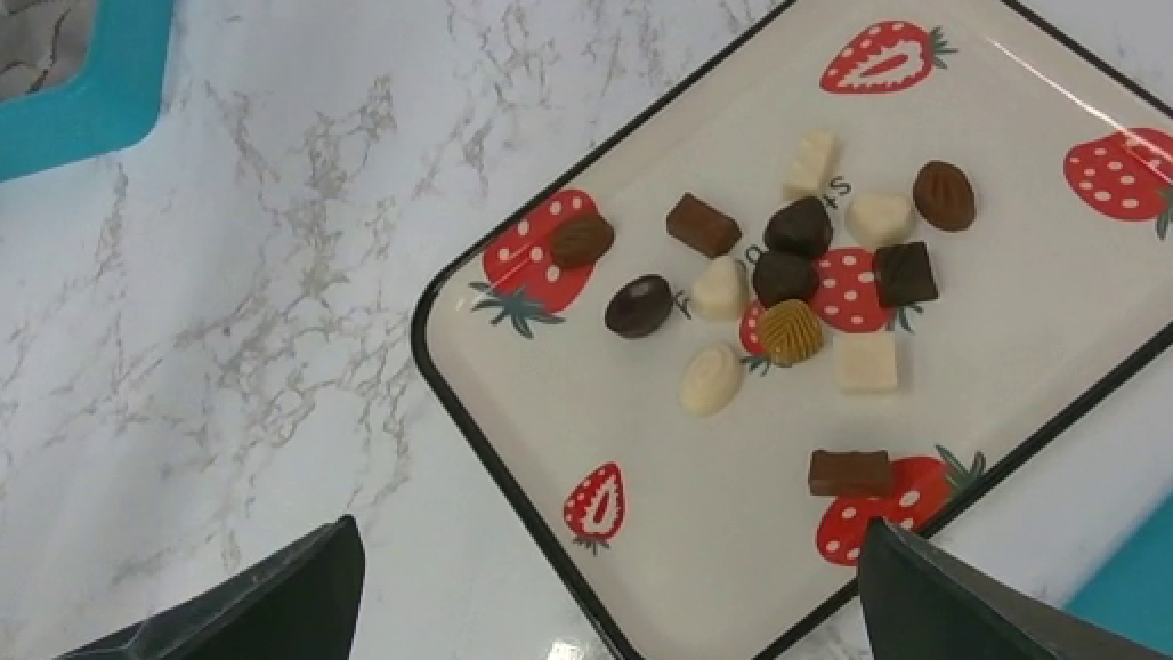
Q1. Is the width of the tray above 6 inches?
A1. Yep

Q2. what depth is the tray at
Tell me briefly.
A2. Depth: 17.6 inches.

